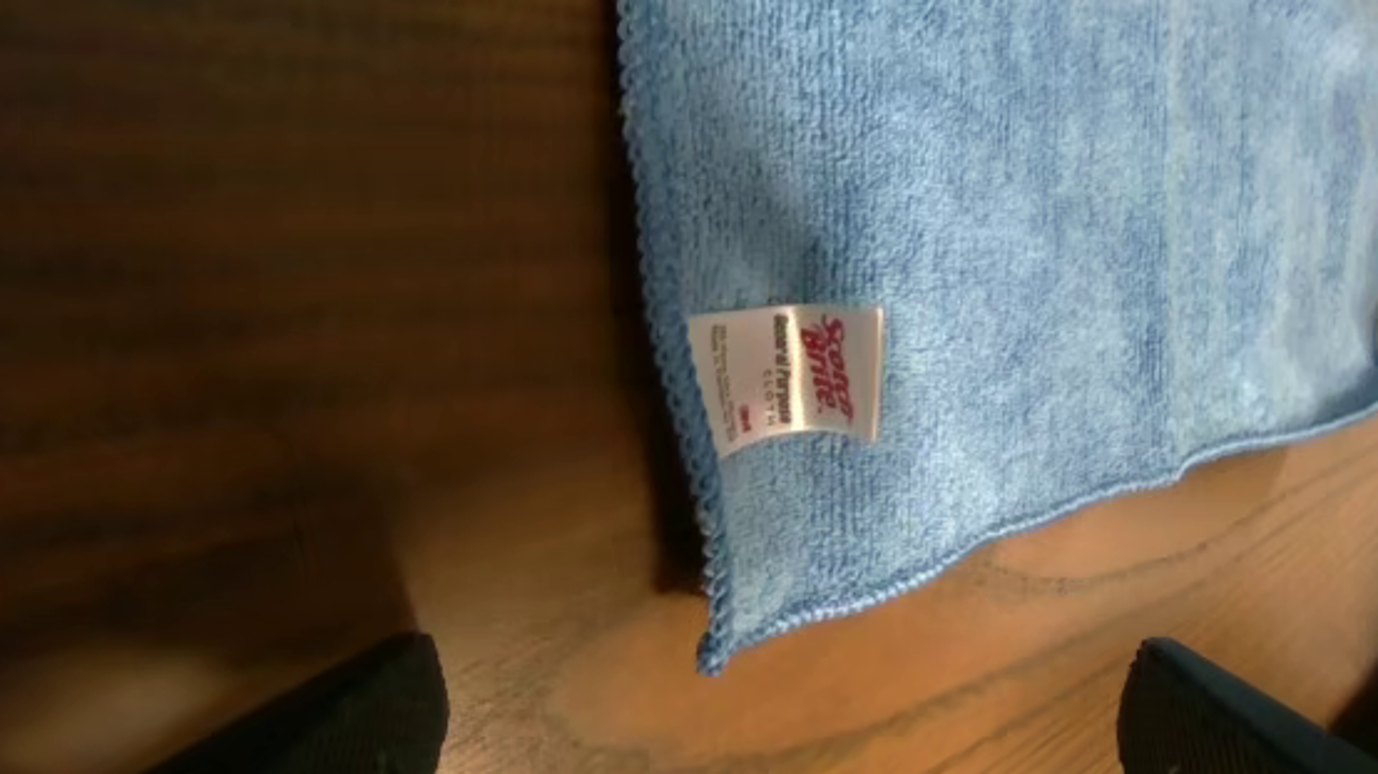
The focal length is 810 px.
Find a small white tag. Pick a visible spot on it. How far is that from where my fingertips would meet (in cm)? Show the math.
Where the fingertips would meet: pixel (766, 676), depth: about 9.5 cm
Small white tag: pixel (787, 359), depth: about 12.7 cm
Ahead = object depth - fingertip depth = 12.7 - 9.5 = 3.2 cm
Right of the fingertips: about 0.3 cm
Down from the fingertips: about -3.8 cm
Distance = sqrt(ahead^2 + right^2 + down^2) = sqrt(3.2^2 + 0.3^2 + (-3.8)^2) = 5.0 cm
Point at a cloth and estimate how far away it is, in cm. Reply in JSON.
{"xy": [1035, 143], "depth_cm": 16.3}
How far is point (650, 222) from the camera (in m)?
0.108
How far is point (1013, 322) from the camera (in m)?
0.163
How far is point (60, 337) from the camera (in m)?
0.079
